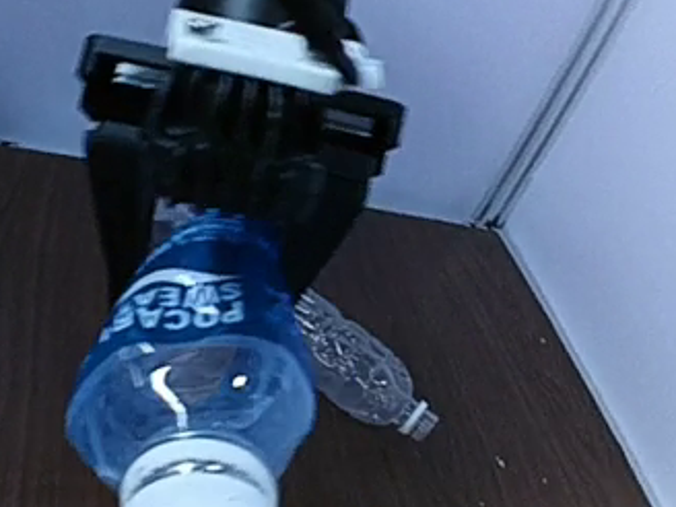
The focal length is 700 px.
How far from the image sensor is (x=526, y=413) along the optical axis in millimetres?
657

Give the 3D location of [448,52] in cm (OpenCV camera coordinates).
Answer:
(12.9, -23.0, 77.9)

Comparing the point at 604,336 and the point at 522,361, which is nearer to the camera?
the point at 522,361

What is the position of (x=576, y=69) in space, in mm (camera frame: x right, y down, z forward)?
(303, -229, 830)

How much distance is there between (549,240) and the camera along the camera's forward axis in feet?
2.951

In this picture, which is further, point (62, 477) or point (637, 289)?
point (637, 289)

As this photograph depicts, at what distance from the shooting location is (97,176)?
199 mm

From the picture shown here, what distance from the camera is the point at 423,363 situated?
25.85 inches

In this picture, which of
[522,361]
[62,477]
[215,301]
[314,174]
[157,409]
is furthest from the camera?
[522,361]

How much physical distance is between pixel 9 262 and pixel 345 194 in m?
0.438

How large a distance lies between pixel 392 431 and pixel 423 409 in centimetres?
4.2

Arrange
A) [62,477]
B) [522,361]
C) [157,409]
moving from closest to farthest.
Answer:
[157,409], [62,477], [522,361]

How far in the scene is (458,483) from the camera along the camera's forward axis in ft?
1.835

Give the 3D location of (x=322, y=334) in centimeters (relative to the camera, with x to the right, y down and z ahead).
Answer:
(-1.3, 7.1, 60.9)

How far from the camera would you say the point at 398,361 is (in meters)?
0.639

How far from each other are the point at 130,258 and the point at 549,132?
2.542ft

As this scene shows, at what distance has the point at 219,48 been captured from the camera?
0.186m

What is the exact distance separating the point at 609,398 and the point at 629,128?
320 millimetres

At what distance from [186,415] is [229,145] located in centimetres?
8.9

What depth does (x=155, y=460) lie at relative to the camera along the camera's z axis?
0.407 ft

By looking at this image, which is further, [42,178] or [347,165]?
[42,178]

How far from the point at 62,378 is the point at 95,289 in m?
0.101

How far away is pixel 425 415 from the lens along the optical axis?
0.599 m
